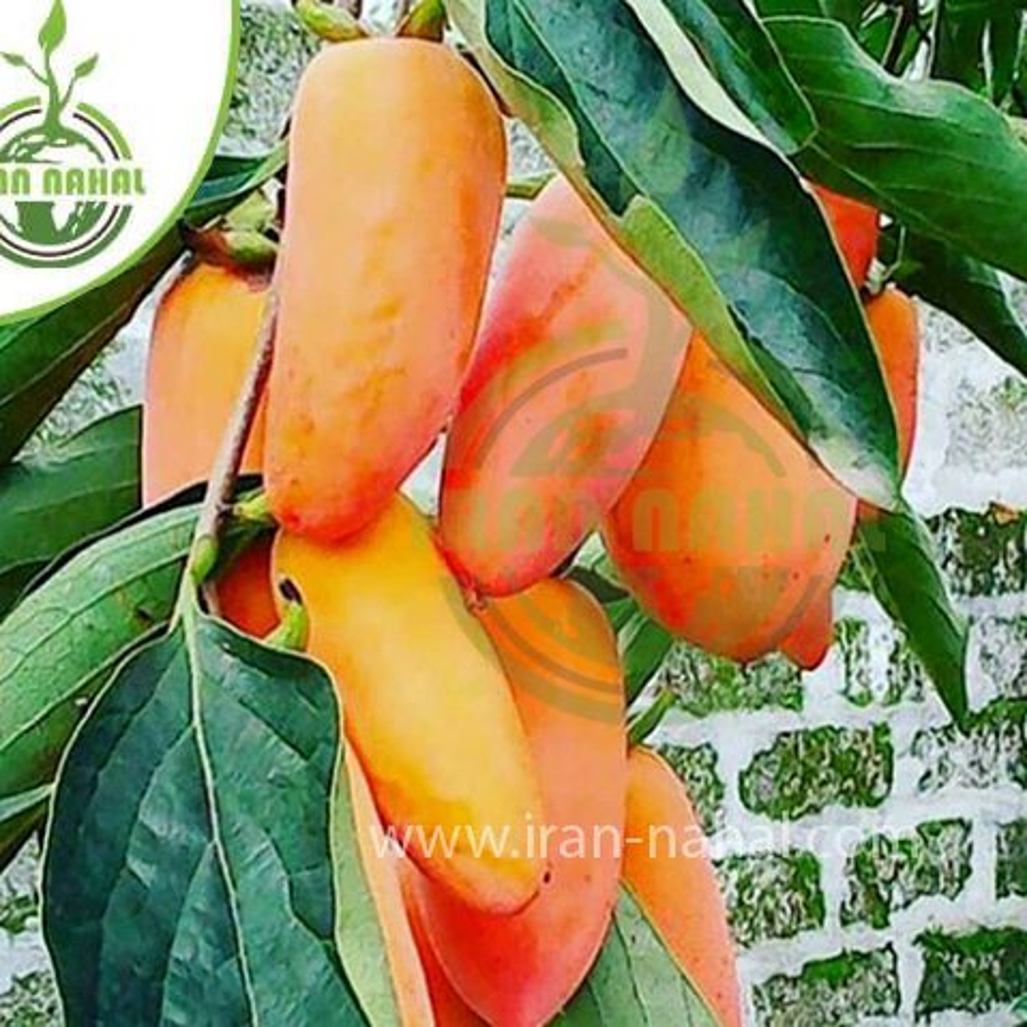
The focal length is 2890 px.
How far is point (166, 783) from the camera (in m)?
0.565
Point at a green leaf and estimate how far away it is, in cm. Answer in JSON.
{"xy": [929, 159], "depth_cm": 65.9}
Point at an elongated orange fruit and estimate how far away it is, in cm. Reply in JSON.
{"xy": [376, 275], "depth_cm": 58.1}
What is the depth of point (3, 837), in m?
0.657
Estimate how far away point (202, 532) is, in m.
0.595
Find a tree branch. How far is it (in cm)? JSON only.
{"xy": [232, 449], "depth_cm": 59.6}
